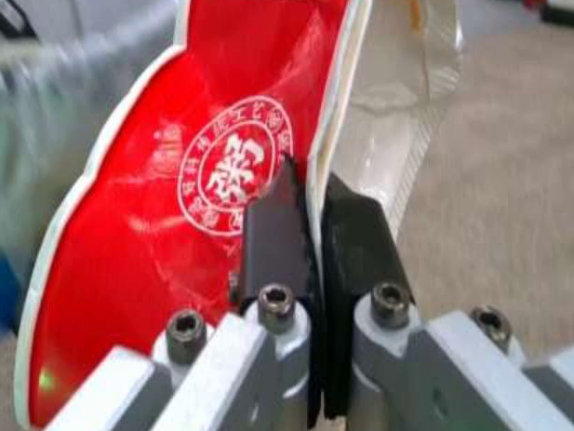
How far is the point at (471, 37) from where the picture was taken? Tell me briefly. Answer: The depth is 139.0 cm.
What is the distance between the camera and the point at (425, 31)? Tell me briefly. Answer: Around 14.7 cm.
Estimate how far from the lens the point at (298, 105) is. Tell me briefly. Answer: About 13.7 cm from the camera.
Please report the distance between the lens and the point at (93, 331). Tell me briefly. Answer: The point at (93, 331) sits about 12.9 cm away.
